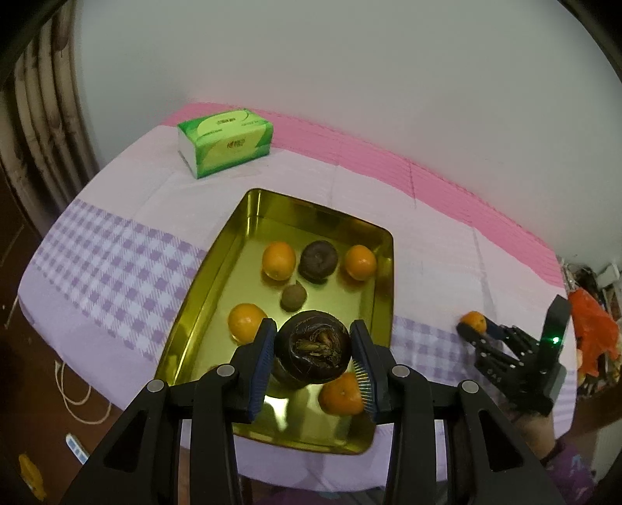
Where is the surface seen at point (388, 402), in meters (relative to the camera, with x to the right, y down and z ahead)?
(0.024, 0.044, 0.064)

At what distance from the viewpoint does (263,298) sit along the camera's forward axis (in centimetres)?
24.0

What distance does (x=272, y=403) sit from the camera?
18.6cm

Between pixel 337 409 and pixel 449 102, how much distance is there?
0.552 metres

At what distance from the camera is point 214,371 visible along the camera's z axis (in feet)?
0.237

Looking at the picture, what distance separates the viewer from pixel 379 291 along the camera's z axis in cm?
25.4

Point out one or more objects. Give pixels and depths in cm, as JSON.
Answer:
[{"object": "gold metal tray", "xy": [249, 218], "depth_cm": 28.3}, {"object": "green tissue pack", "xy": [226, 141], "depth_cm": 29.3}, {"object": "dark brown fruit", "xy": [320, 261], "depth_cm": 24.9}, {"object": "tablecloth", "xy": [128, 218], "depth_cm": 24.9}]

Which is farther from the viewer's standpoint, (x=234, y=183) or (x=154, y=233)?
(x=234, y=183)

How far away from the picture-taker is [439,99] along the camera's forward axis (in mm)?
350

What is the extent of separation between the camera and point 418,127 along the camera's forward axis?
0.419 m

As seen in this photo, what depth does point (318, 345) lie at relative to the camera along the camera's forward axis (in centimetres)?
10.4

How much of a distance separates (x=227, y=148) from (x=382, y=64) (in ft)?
1.121

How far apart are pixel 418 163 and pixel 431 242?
0.825ft

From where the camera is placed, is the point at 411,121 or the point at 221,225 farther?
the point at 411,121

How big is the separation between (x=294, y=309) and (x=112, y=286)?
0.212 meters

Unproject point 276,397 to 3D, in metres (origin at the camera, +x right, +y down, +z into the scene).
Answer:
(-0.031, 0.121, 0.190)

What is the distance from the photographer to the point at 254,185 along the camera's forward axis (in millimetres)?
327

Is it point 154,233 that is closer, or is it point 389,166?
point 154,233
